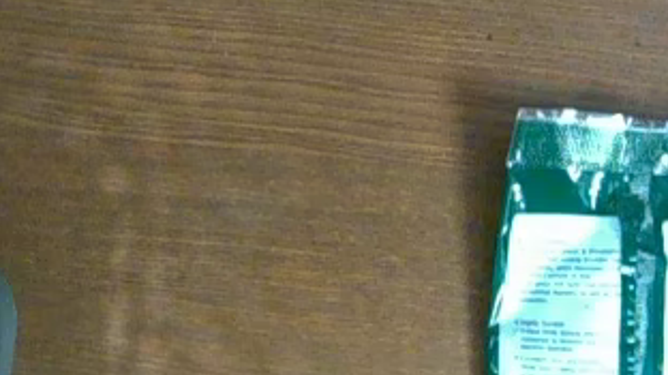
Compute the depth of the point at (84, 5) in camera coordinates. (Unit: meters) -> about 0.32m
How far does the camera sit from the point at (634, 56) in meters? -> about 0.32m
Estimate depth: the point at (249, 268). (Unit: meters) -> about 0.31m
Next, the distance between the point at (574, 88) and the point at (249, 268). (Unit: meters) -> about 0.17m
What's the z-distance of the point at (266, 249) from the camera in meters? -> about 0.31m
